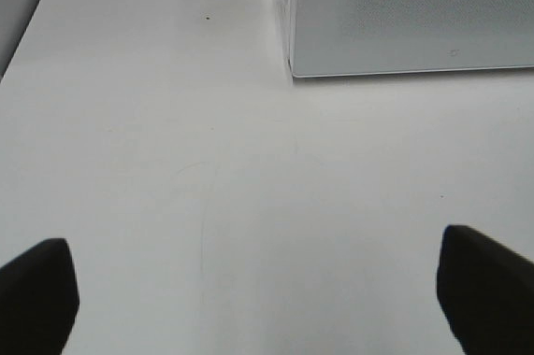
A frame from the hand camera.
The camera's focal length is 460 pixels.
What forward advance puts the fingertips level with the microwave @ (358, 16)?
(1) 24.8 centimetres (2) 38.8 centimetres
2

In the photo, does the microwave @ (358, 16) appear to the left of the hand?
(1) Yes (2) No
2

